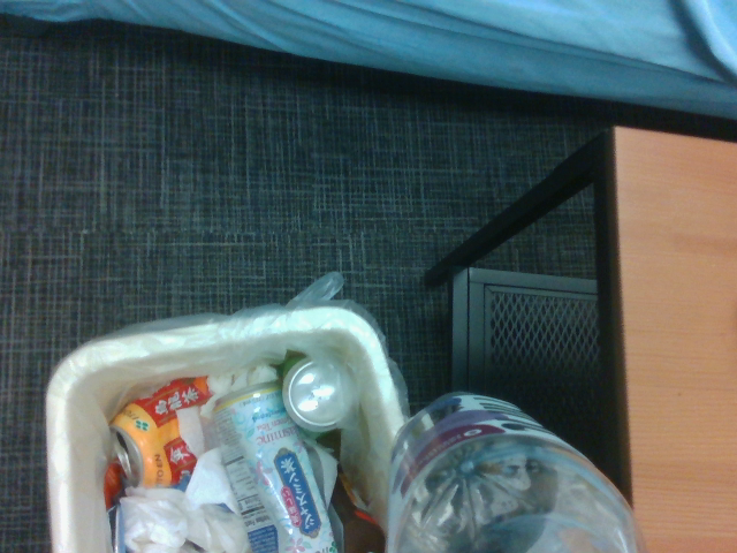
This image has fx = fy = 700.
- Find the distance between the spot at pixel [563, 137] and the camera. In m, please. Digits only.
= 0.928
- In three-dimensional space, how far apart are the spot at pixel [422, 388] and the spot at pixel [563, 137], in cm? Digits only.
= 38.4
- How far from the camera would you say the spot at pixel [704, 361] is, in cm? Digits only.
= 44.4
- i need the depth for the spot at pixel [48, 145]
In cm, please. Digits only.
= 79.4
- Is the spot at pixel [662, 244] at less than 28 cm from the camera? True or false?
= false
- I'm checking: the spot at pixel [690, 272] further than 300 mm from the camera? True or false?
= true
